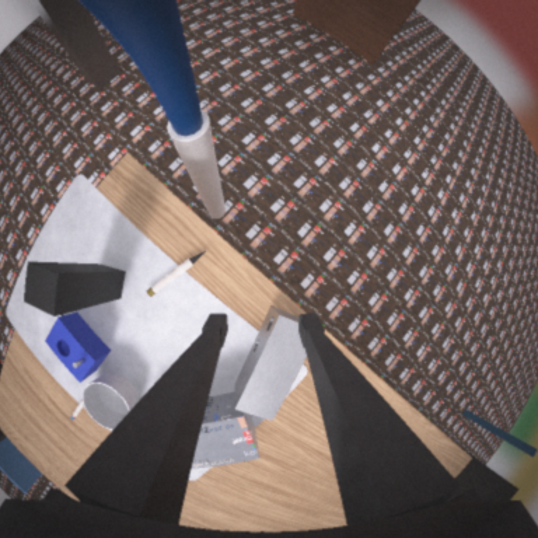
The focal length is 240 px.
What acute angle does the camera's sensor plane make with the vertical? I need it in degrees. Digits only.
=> 83
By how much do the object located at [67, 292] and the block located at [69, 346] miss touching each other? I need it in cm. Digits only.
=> 7
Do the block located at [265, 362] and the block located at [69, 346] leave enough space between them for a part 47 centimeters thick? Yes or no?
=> No
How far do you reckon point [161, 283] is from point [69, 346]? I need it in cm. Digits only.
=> 24
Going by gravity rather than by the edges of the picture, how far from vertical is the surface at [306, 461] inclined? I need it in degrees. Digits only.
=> 90
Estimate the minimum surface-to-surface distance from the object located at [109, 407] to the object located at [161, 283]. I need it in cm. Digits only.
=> 20
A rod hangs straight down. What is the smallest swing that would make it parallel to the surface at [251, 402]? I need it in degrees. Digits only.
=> 90
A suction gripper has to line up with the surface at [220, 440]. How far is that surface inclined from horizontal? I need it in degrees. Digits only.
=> 0
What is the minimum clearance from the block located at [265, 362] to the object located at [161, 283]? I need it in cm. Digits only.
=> 16
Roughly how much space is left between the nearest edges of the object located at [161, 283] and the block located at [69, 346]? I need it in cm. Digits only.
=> 16
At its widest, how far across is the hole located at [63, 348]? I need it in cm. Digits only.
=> 4
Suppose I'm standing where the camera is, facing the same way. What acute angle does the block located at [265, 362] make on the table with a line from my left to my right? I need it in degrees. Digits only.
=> 66
